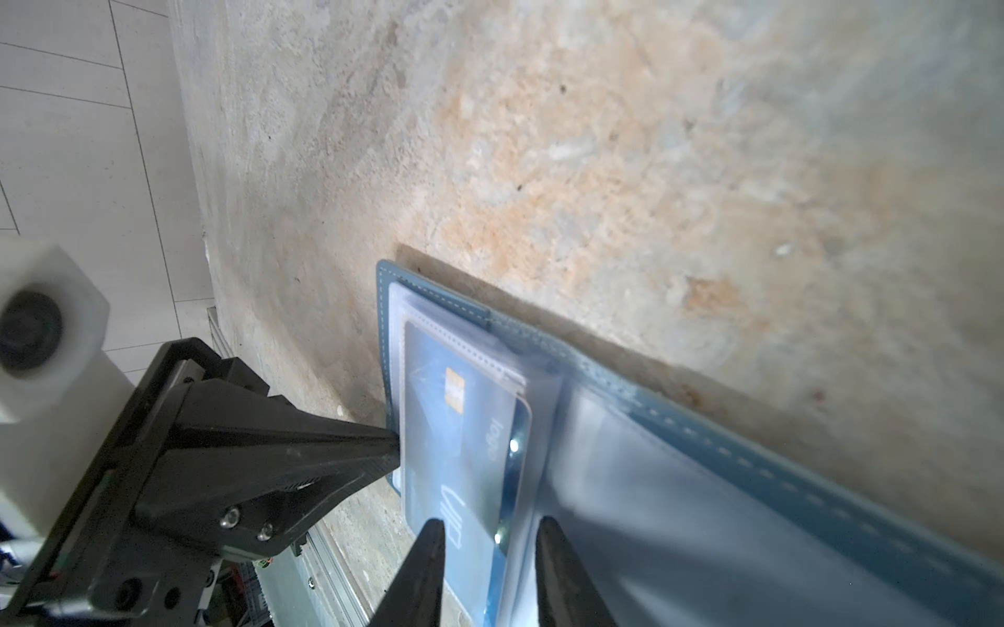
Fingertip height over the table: 2.1 cm
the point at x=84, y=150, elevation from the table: 8.9 cm
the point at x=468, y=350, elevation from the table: 1.6 cm
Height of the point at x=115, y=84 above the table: 4.9 cm
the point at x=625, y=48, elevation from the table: 0.0 cm
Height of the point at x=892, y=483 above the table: 0.0 cm
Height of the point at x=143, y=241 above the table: 5.8 cm
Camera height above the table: 7.4 cm
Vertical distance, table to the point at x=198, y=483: 7.1 cm
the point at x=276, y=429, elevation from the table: 4.7 cm
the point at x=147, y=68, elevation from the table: 1.8 cm
